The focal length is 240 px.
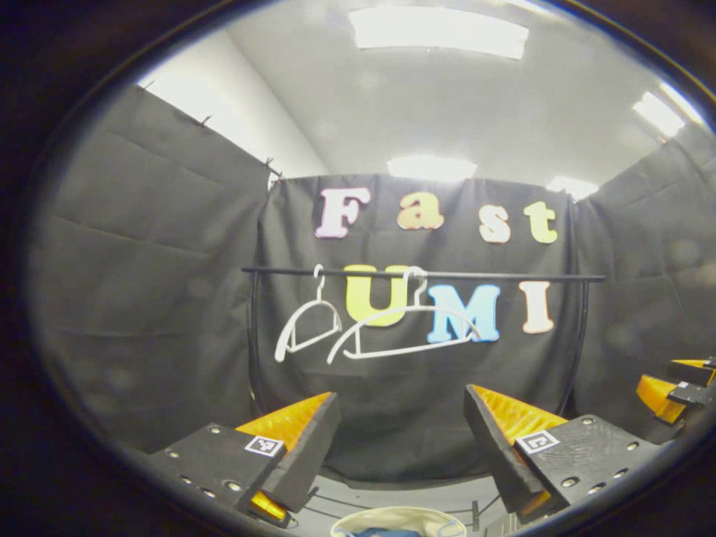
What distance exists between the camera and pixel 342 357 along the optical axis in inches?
42.80

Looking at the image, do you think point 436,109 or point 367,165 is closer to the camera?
point 436,109

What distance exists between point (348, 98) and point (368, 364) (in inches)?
103.74

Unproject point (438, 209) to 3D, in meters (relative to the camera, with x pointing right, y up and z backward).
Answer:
(0.424, 0.368, -1.196)

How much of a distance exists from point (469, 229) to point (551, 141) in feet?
7.151

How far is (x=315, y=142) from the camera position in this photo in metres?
2.662

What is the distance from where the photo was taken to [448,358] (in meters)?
1.022

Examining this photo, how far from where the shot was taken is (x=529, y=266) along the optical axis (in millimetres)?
990

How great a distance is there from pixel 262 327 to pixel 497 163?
327.4 cm

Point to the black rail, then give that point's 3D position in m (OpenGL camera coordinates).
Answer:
(444,276), at (0.193, -0.020, -0.511)

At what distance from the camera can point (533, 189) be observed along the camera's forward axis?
104.1 cm

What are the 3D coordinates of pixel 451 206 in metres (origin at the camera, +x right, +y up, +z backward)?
(0.498, 0.391, -1.182)

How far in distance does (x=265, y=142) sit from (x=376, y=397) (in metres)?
2.298

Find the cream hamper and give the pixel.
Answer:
(399, 513)

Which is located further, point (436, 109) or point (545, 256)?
point (436, 109)

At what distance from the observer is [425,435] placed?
2.969 feet

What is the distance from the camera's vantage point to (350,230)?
1270 mm

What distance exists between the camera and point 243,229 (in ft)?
4.071

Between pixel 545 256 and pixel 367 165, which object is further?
pixel 367 165
